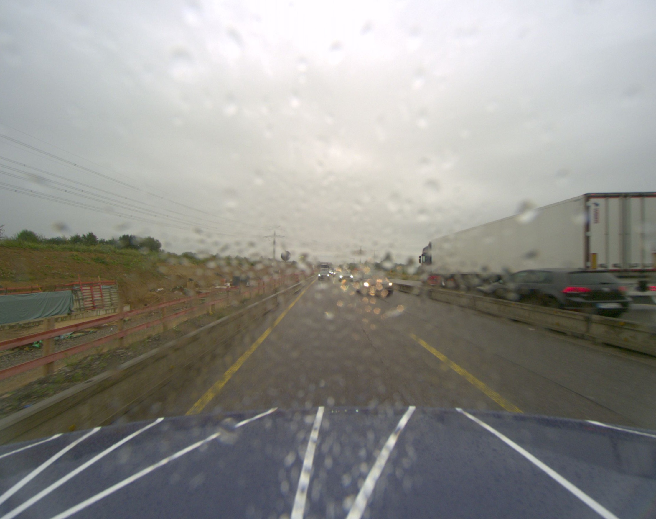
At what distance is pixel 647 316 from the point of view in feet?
17.6

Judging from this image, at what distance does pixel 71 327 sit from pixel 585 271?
35.4 meters

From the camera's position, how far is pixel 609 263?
28.9 feet

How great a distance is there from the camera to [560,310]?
284 inches

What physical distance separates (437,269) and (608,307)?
53.9 ft

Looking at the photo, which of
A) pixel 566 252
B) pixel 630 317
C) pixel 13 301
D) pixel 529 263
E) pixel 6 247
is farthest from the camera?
pixel 6 247

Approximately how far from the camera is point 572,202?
10.2 m

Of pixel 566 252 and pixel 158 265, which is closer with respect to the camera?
pixel 566 252

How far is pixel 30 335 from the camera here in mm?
19969

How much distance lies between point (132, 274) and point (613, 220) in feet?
175

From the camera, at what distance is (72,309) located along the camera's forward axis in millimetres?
28507

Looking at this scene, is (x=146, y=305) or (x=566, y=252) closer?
(x=566, y=252)

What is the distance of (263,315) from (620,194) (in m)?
12.0

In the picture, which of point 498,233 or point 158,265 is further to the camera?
point 158,265

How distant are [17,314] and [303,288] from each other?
26312 mm

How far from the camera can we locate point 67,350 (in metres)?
14.7

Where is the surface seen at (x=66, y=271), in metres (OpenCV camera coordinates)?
(-33.35, 1.57, 33.38)

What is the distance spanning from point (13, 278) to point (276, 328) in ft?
119

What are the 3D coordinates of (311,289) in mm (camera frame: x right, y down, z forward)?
(-1370, 2544, 22096)

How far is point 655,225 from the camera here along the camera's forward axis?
318 inches

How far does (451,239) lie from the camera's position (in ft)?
64.5

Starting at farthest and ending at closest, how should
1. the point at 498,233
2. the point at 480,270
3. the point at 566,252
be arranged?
the point at 480,270, the point at 498,233, the point at 566,252

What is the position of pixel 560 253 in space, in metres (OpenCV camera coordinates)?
(8.99, -0.23, 10.66)
